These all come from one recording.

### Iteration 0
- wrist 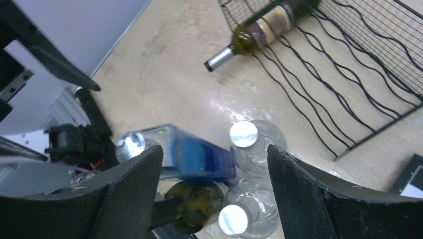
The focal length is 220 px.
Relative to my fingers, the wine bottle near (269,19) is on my right.

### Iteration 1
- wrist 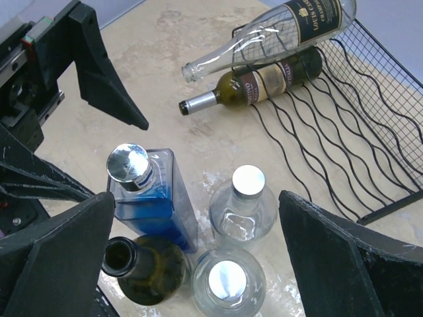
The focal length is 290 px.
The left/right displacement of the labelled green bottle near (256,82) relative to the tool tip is 11.2cm right.
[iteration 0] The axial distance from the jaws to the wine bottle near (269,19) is 39.3cm.

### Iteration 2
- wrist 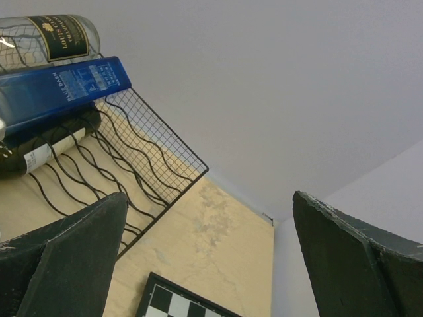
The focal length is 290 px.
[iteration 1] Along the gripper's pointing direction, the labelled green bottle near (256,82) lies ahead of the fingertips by 39.3cm.
